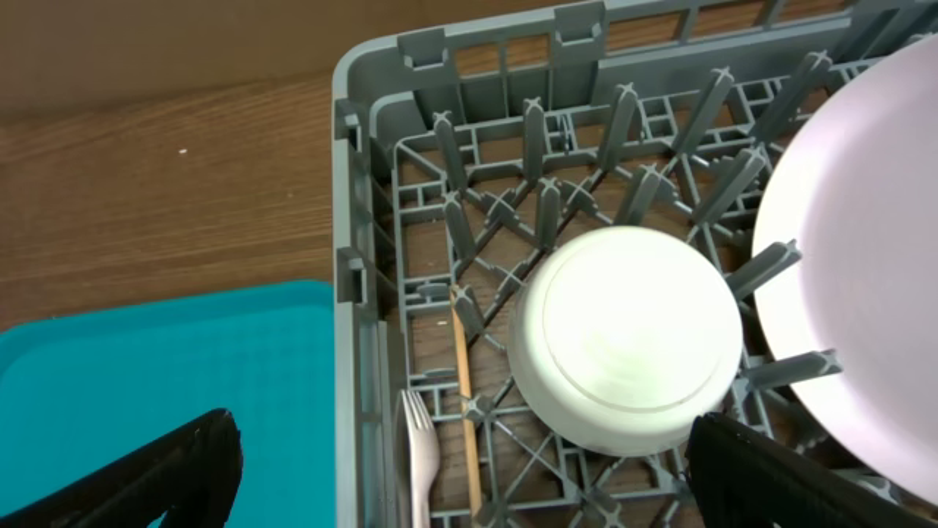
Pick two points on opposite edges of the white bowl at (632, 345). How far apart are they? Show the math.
Physical span ~ 10.9 cm
Edges: (543, 422), (705, 260)
Apparent span = sqrt((705 - 543)**2 + (422 - 260)**2) = 229 px
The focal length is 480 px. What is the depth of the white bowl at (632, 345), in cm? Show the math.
Distance = focal length * physical span / apparent span = 480 * 10.9 / 229 = 22.8 cm
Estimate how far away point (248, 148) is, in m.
0.40
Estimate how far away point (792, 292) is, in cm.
26.1
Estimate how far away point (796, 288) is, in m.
0.26
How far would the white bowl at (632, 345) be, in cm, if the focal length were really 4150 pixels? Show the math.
Distance = focal length * physical span / apparent span = 4150 * 10.9 / 229 = 197.5 cm
